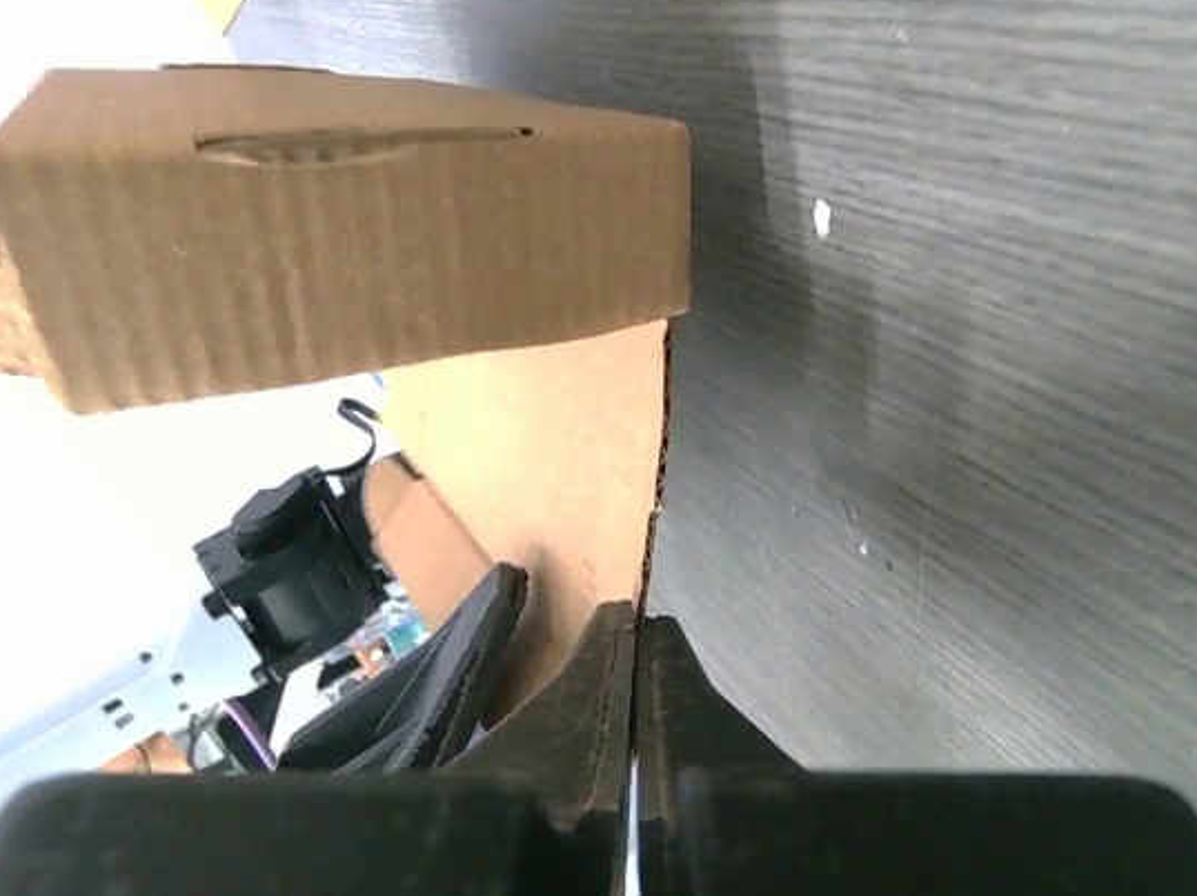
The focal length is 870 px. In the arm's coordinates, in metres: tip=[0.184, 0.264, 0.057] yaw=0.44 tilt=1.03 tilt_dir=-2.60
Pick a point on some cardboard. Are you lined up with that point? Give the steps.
Cardboard: at (208, 230)
Going straight down, the gripper lands at: (842, 513)
Error right in the image ≈ -0.031 m
Error up in the image ≈ 0.073 m
Image right, in the arm's axes = (cos(yaw), sin(yaw)) = (cos(0.44), sin(0.44)) = (0.905, 0.426)
Image up, in the arm's axes = (-sin(yaw), cos(yaw)) = (-0.426, 0.905)
Move = error right × image right + error up × image up = -0.031 × (0.905, 0.426) + 0.073 × (-0.426, 0.905) = (-0.059, 0.053) m
New position = tip + move = (0.184, 0.264) + (-0.059, 0.053) = (0.125, 0.317) m
Distance to move = √((-0.059)² + 0.053²) = 0.079 m
Lined up (within 0.02 m)? 0.079 ≥ 0.02, so no
